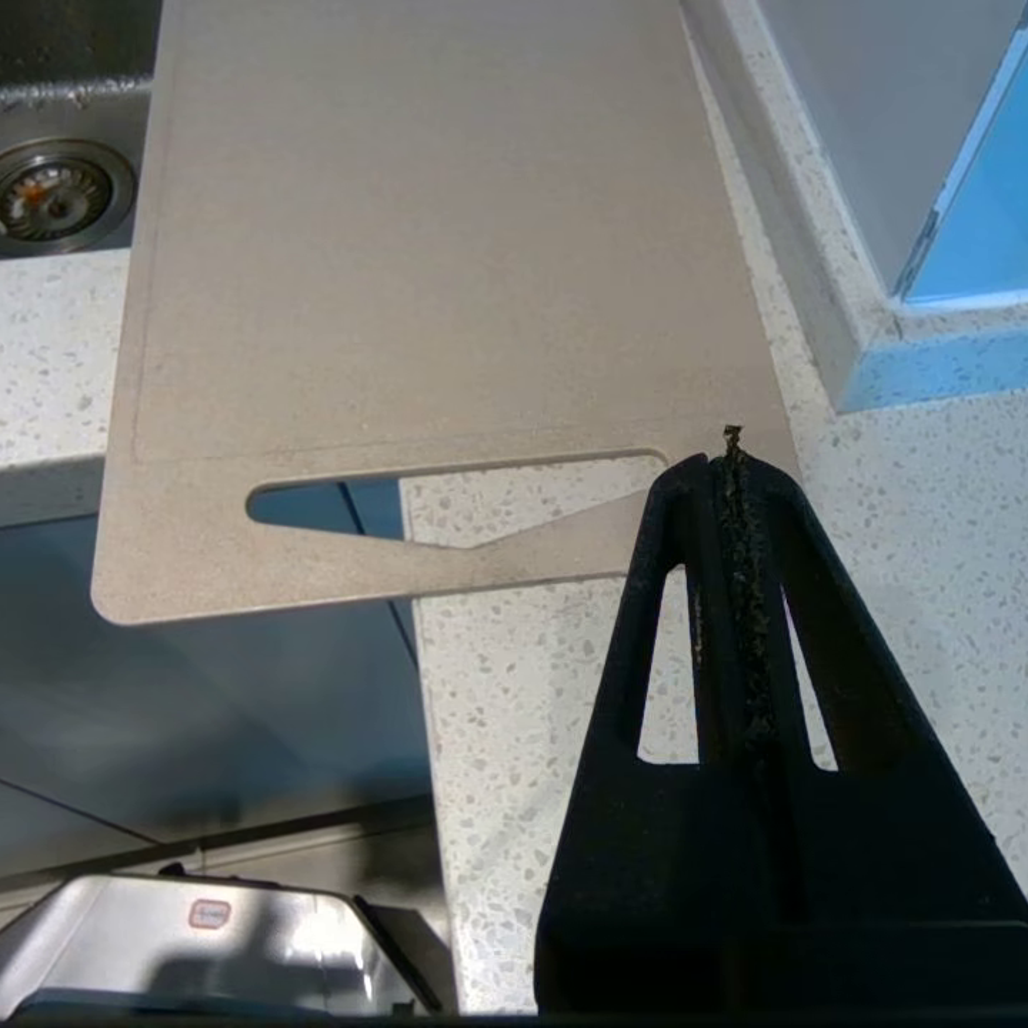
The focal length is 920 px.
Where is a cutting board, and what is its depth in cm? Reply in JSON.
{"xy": [433, 244], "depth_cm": 35.7}
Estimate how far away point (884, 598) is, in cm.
30.4
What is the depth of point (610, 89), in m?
0.407
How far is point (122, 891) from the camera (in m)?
0.767
